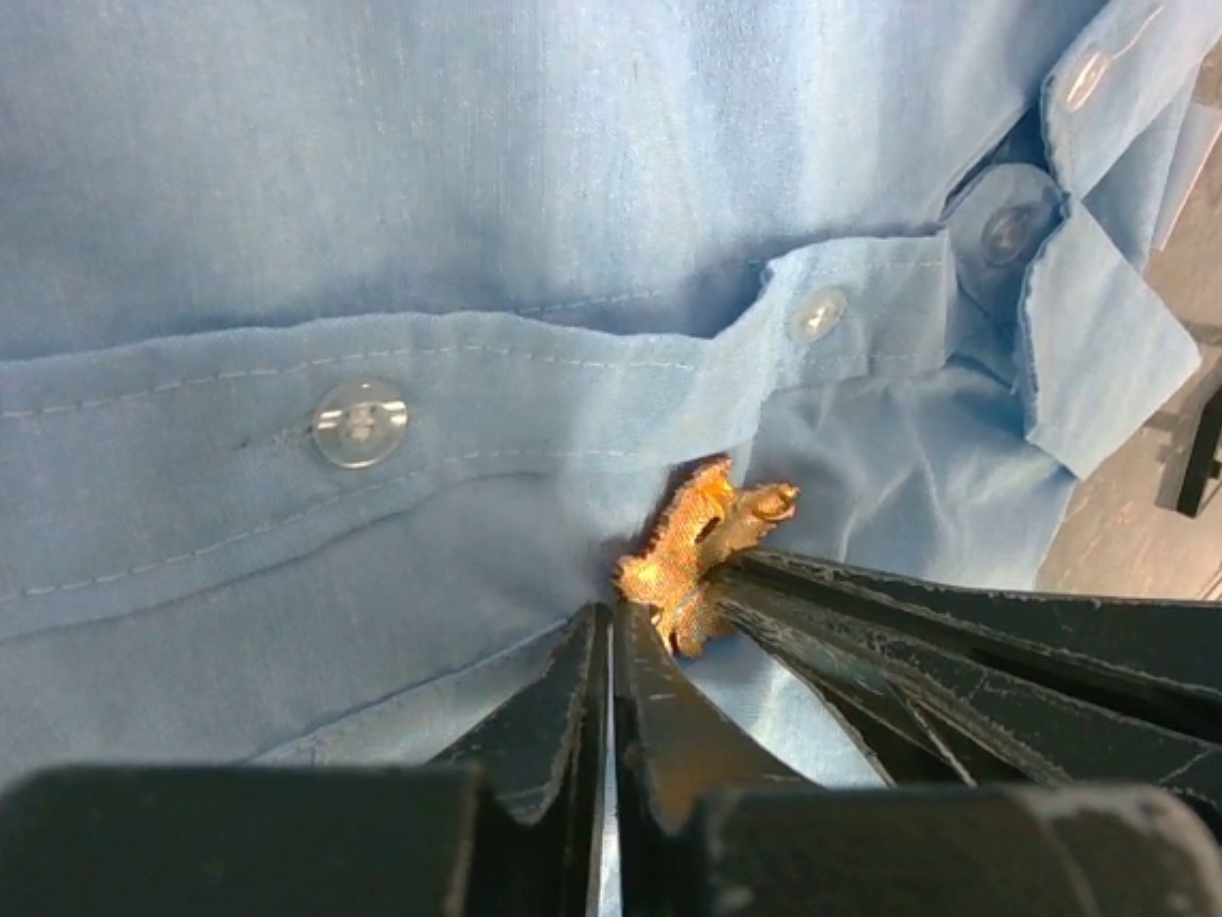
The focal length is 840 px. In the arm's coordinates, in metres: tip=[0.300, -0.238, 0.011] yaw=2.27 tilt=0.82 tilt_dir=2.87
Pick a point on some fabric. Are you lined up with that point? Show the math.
Fabric: at (554, 219)
Going straight down, the gripper lands at: (607, 622)
Error right in the picture ≈ -0.015 m
Error up in the picture ≈ 0.070 m
Picture right, in the arm's axes = (cos(yaw), sin(yaw)) = (cos(2.27), sin(2.27)) = (-0.644, 0.765)
Picture up, in the arm's axes = (-sin(yaw), cos(yaw)) = (-0.765, -0.644)
Move = error right · picture right + error up · picture up = -0.015 · (-0.644, 0.765) + 0.070 · (-0.765, -0.644) = (-0.044, -0.057) m
New position = tip + move = (0.300, -0.238) + (-0.044, -0.057) = (0.256, -0.295) m
Distance to move = √((-0.044)² + (-0.057)²) = 0.072 m
Lined up (within 0.02 m)? 0.072 ≥ 0.02, so no
